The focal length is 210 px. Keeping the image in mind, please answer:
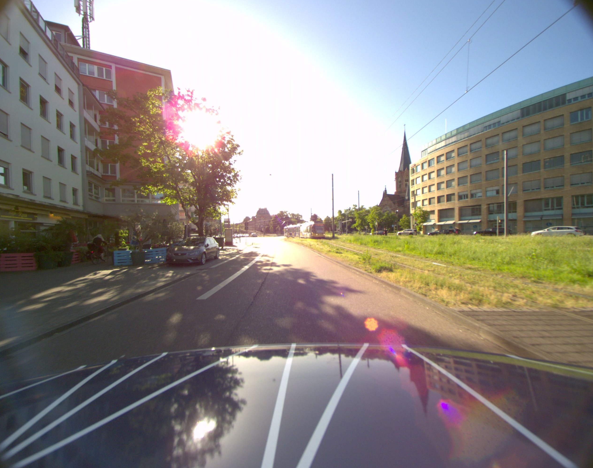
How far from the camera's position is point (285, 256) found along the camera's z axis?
14913 mm

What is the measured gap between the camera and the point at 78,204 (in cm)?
1986

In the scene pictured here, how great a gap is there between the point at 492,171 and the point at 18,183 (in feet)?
223

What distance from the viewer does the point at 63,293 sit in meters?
6.43

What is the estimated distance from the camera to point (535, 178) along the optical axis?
40.4 meters

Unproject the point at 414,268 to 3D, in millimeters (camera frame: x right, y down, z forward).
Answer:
(4557, 1356, 8333)

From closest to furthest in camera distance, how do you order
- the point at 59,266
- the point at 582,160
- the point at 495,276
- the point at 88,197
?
the point at 495,276 < the point at 59,266 < the point at 88,197 < the point at 582,160

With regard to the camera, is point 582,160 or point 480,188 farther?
point 480,188

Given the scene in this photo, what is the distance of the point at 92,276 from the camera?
28.4 ft

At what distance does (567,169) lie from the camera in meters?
37.4

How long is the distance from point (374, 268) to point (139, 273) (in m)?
9.77

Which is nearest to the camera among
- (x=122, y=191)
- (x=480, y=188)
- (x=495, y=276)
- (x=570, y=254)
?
(x=495, y=276)

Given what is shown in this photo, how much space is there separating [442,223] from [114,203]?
217 feet

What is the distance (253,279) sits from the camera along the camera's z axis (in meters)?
7.78

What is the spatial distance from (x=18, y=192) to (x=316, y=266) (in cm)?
1896

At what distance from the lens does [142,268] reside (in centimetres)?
1075

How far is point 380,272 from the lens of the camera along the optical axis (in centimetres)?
705

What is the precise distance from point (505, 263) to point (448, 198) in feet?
184

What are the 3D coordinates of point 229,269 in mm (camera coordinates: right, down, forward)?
(-3228, 1694, 10221)

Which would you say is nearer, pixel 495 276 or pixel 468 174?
pixel 495 276

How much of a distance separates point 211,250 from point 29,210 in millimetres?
12236

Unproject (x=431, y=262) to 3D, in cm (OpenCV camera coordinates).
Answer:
(631, 132, 1005)

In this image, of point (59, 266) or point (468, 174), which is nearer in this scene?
point (59, 266)
